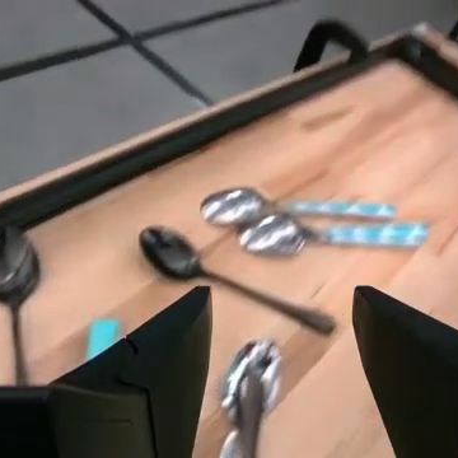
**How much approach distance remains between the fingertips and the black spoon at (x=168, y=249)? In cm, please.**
The black spoon at (x=168, y=249): 19.9 centimeters.

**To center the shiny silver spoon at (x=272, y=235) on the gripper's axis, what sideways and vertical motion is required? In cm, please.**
It's 1.4 centimeters right and 7.2 centimeters down in the gripper's frame.

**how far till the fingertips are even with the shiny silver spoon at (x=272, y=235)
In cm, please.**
24.8 centimeters forward.

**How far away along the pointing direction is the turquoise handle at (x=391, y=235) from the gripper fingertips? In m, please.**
0.287 meters in the pointing direction.

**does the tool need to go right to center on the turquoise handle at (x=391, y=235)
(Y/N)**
Y.

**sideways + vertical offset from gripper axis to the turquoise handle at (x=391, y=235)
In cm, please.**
The in-plane displacement from the gripper axis to the turquoise handle at (x=391, y=235) amounts to 13.4 centimeters right and 8.7 centimeters down.

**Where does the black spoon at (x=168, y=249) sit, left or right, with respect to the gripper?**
Left, no doubt.

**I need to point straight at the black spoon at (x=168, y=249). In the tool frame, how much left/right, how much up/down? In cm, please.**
The in-plane displacement from the gripper axis to the black spoon at (x=168, y=249) amounts to 7.0 centimeters left and 6.6 centimeters down.

